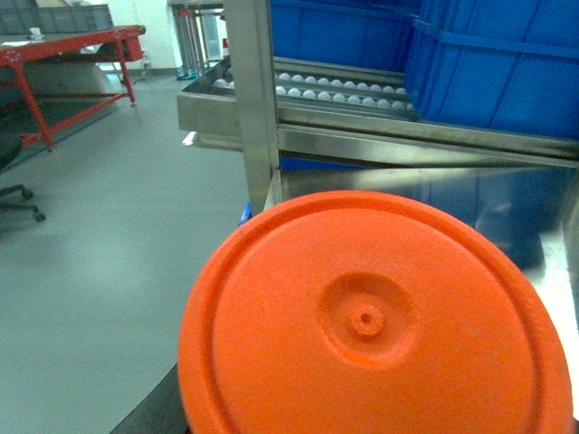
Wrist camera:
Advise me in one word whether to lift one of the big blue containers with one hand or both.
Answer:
Both
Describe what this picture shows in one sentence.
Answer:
A large, round, glossy orange object with a raised ring at its center fills the foreground of an indoor workspace with a gray floor, a metal roller frame, blue plastic containers and a red-framed table.
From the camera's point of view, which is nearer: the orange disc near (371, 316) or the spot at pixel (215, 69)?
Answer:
the orange disc near (371, 316)
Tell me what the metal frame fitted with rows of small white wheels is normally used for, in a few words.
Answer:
Rolling boxes or goods along
